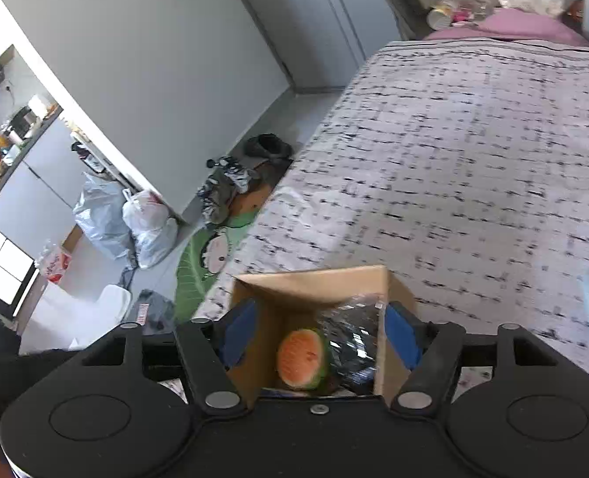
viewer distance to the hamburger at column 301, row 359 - 291 mm
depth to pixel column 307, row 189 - 464 mm
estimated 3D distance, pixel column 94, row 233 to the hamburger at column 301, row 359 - 1363 mm
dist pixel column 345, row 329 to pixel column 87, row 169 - 1550 mm
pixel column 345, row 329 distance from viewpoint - 279 mm
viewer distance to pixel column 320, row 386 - 288 mm
